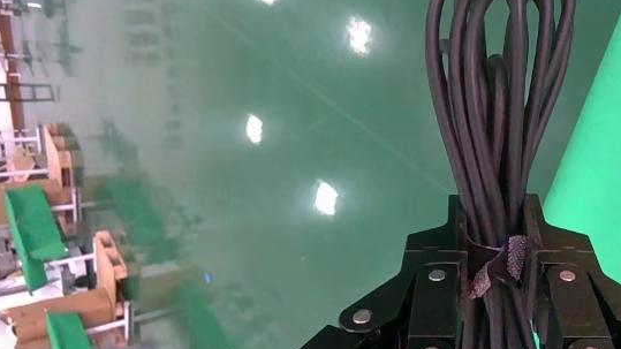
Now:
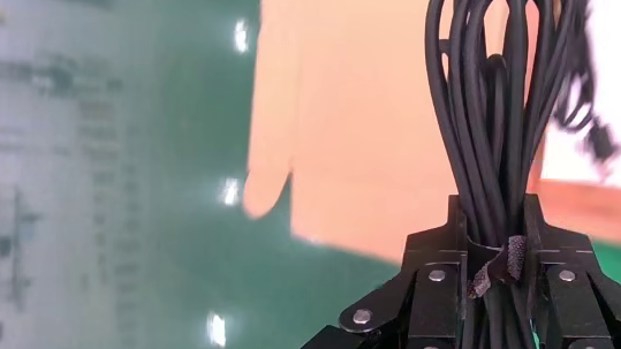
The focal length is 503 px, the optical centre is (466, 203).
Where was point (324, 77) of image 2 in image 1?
out of view
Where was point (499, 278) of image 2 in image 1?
moved
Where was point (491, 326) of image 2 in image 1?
moved
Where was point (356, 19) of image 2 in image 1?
out of view
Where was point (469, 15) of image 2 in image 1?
moved
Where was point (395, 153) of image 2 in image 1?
out of view
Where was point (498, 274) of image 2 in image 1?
moved
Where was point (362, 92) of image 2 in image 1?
out of view
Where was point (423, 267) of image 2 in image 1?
on the gripper
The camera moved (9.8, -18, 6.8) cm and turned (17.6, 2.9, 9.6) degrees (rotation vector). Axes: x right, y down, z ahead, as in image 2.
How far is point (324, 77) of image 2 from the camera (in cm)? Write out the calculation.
Match in image 1: out of view, so can't triangulate
Depth ≈ 36.6 cm
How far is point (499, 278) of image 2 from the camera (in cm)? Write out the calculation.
Match in image 1: it moved, so can't triangulate
Depth ≈ 14.9 cm
